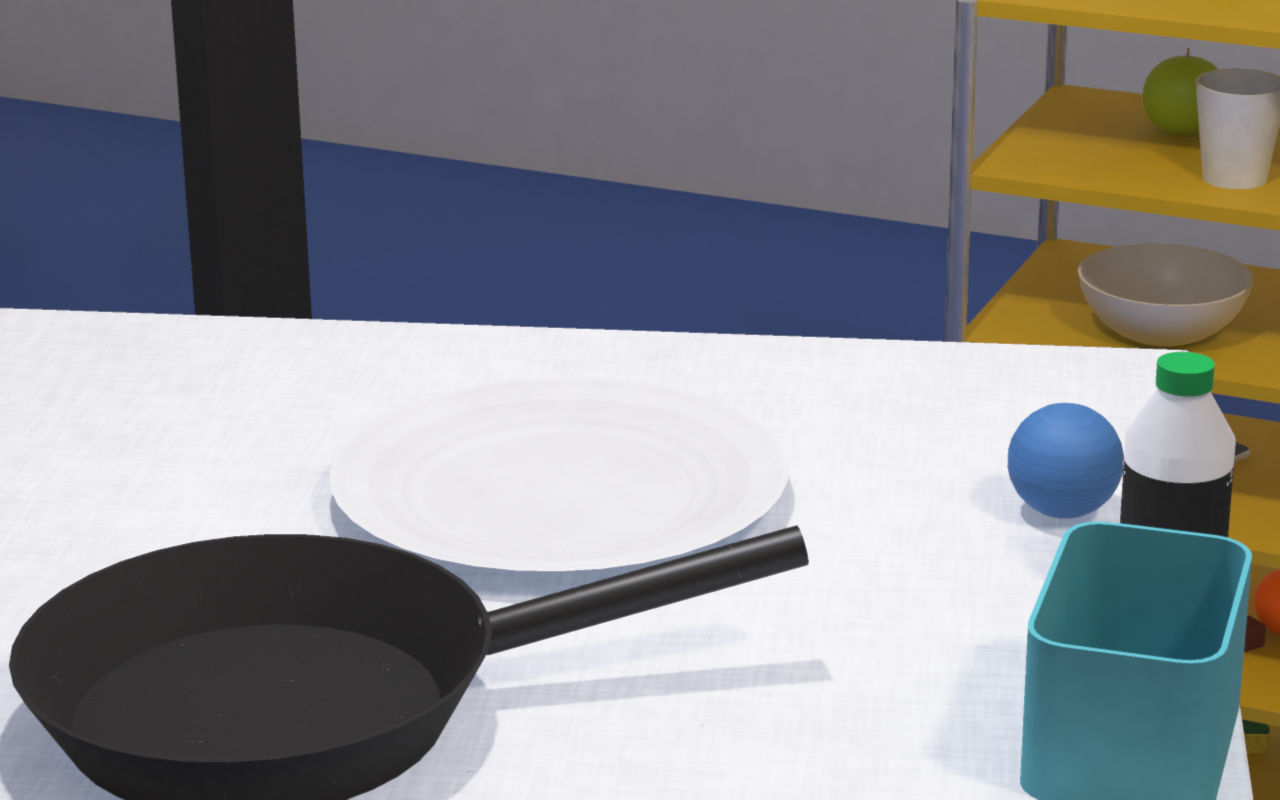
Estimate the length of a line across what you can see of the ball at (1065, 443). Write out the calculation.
Real size ≈ 6.5 cm
Edge pixels: (1065, 403), (1065, 518)
Apparent size = 518 − 403 = 115 px
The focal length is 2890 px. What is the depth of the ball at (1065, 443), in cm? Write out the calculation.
Distance from the camera = focal length × real size / apparent size = 2890 × 6.5 / 115 = 163.3 cm
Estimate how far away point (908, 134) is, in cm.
467.7
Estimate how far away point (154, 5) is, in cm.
519.5
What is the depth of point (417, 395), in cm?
184.3
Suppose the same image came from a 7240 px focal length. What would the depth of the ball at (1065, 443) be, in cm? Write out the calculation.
Distance from the camera = focal length × real size / apparent size = 7240 × 6.5 / 115 = 409.2 cm
